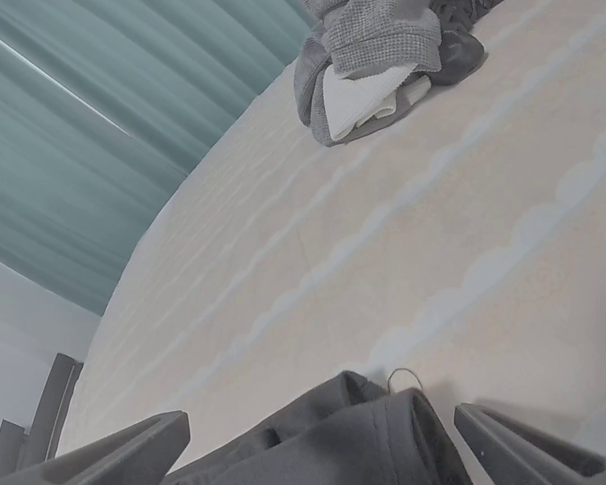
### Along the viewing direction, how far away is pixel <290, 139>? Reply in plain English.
Maybe 40.6 centimeters.

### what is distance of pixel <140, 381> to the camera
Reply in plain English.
Close to 34.3 centimeters.

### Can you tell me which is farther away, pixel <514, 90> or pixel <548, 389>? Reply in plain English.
Pixel <514, 90> is more distant.

